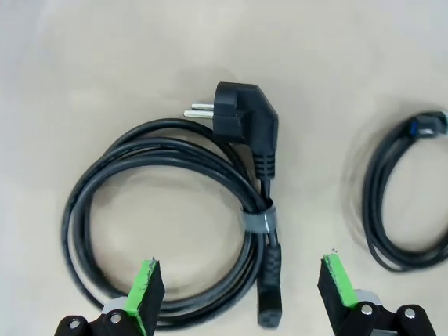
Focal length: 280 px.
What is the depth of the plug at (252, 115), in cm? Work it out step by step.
Physical size ≈ 3.2 cm
Edge pixels: (231, 142), (267, 99)
Size in pixels = √((267 − 231)² + (142 − 99)²) = 56 px
Distance from the camera = focal length × physical size / size in pixels = 280 × 3.2 / 56 = 16.0 cm
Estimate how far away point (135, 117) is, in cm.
17.5
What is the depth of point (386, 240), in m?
0.211
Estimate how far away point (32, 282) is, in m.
0.195
